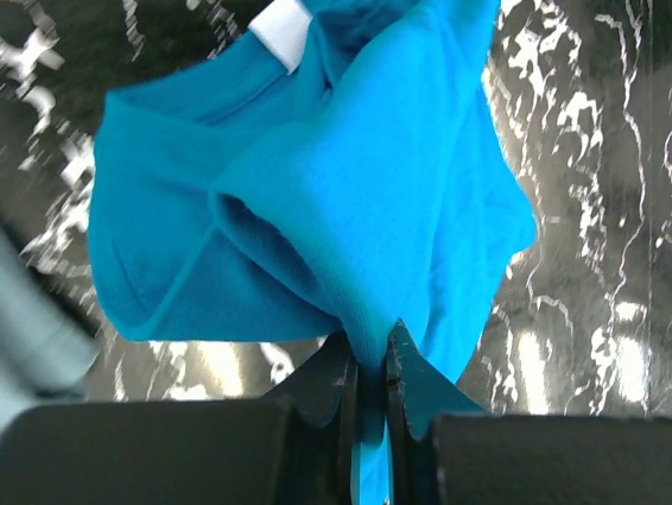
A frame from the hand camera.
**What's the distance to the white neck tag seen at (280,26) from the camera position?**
Maybe 21.3 cm.

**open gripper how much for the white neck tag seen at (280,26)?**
Close to 2.6 cm.

